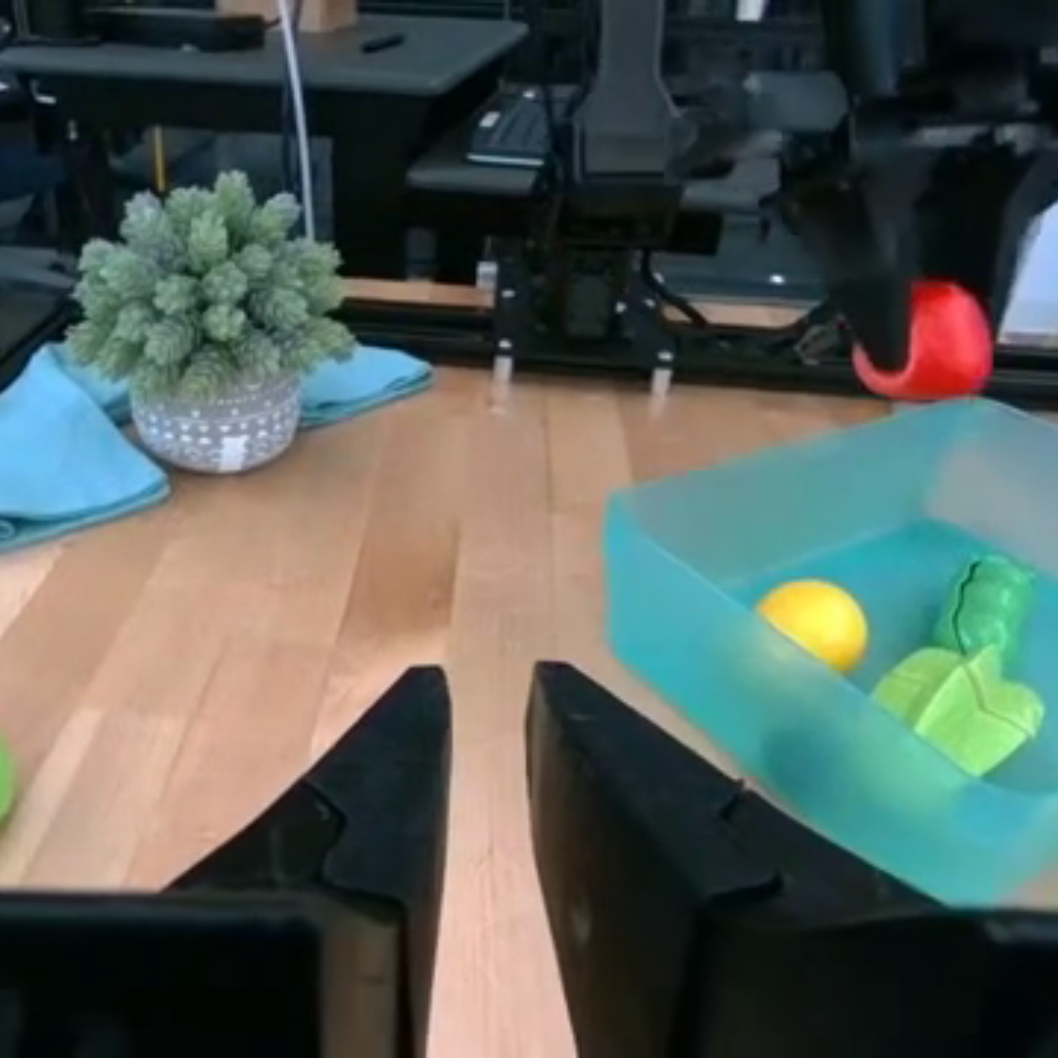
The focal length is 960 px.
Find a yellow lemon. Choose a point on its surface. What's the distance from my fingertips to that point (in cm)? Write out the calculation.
Where the fingertips would meet: pixel (479, 705), depth ≈ 11.0 cm
Yellow lemon: pixel (809, 606), depth ≈ 37.5 cm
Forward = object depth - fingertip depth = 37.5 - 11.0 = 26.5 cm
Right of the fingertips ≈ 15.5 cm
Down from the fingertips ≈ 0.8 cm
Distance = √(forward² + right² + down²) = √(26.5² + 15.5² + 0.8²) = 30.7 cm
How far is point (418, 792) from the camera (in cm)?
7.3
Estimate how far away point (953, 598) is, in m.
0.414
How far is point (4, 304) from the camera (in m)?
3.022
